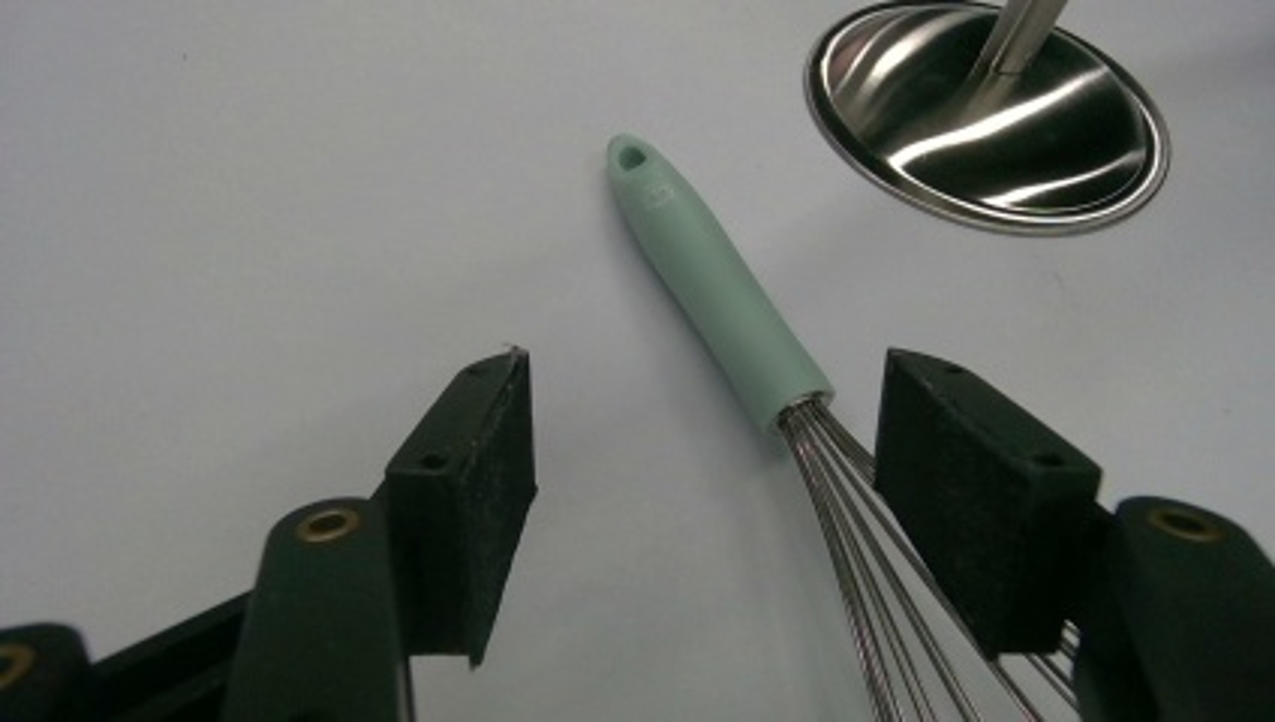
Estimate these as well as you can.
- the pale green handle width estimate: 2.2 cm
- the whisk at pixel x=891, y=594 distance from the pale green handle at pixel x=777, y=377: 6.3 cm
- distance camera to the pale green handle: 17.3 cm
